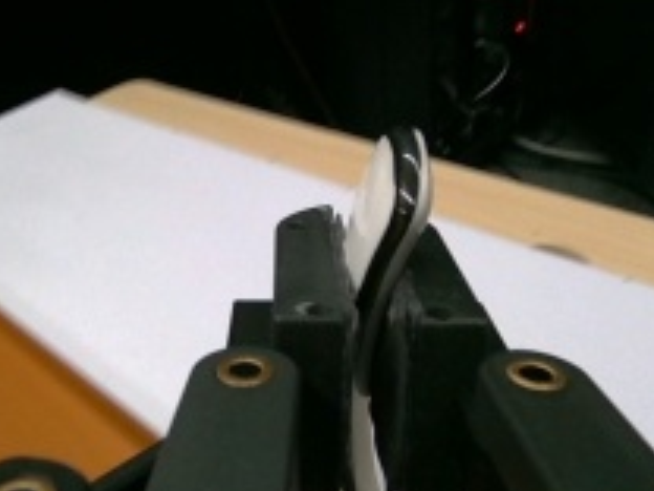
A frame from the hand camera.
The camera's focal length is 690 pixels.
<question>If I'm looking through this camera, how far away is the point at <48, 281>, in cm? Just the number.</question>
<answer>44.5</answer>
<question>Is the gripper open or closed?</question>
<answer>Closed on an object</answer>
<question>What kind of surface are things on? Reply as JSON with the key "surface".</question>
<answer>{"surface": "wood-look tabletop"}</answer>
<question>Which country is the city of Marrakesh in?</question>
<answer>Morocco</answer>
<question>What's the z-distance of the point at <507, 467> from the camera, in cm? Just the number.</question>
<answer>6.3</answer>
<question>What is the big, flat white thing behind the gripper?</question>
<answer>It looks like a sheet of white paper.</answer>
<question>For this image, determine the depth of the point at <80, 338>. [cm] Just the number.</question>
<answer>39.6</answer>
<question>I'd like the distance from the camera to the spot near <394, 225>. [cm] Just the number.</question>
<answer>8.1</answer>
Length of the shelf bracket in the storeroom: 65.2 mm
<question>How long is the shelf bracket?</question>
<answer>65.2 mm</answer>
